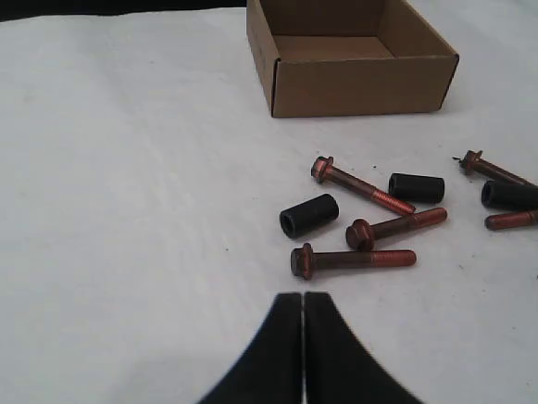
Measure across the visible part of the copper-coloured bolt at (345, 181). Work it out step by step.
Physical span ≈ 6.4 cm
Opposite edges: (315, 163), (398, 213)
Span in pixels = √((398 - 315)² + (213 - 163)²) = 97 px
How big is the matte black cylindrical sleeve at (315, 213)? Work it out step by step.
Physical span ≈ 3.7 cm
Opposite edges: (282, 227), (337, 205)
Span in pixels = √((337 - 282)² + (227 - 205)²) = 59 px
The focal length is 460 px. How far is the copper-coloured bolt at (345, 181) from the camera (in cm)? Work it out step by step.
Depth = focal length · physical span / span in pixels = 460 · 6.4 / 97 = 30.4 cm
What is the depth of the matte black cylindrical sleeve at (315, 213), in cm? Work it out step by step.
Depth = focal length · physical span / span in pixels = 460 · 3.7 / 59 = 28.8 cm
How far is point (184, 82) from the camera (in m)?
0.388
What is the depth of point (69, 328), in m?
0.220
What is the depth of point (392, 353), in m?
0.228
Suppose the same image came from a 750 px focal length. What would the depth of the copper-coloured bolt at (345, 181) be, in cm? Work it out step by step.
Depth = focal length · physical span / span in pixels = 750 · 6.4 / 97 = 49.5 cm
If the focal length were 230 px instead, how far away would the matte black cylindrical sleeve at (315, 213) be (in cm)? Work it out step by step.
Depth = focal length · physical span / span in pixels = 230 · 3.7 / 59 = 14.4 cm
